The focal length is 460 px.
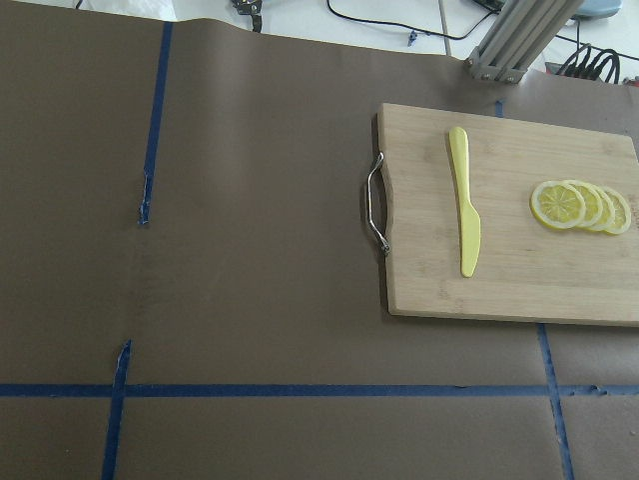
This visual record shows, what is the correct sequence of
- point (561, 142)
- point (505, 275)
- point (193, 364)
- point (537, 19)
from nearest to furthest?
point (193, 364), point (505, 275), point (537, 19), point (561, 142)

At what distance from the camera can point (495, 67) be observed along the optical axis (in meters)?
0.572

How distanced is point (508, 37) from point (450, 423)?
425 mm

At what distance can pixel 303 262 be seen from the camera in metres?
0.454

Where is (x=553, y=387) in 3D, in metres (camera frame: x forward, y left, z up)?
(0.456, -0.230, -0.142)

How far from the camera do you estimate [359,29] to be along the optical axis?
29.73 inches

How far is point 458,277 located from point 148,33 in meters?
0.429

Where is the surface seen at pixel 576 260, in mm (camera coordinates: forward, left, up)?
(498, -275, -19)

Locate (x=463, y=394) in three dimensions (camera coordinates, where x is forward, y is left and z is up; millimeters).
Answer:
(437, -135, -143)

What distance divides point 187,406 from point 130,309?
98 millimetres

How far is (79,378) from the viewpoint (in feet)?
1.247

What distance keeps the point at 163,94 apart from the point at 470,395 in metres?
0.435

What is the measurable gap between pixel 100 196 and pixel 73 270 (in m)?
0.075

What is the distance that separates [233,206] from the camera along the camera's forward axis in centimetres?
46.2

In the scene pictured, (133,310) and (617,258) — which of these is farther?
(617,258)

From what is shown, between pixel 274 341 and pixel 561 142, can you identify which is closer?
pixel 274 341

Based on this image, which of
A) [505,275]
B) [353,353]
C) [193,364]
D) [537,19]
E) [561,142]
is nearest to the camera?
[193,364]

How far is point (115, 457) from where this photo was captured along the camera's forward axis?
36.5cm

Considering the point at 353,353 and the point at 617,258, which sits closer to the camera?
the point at 353,353

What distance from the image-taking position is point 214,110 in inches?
19.61

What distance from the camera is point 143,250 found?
1.406 ft

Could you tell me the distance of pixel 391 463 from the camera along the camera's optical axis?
0.402 meters

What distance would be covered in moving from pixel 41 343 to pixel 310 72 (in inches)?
15.37
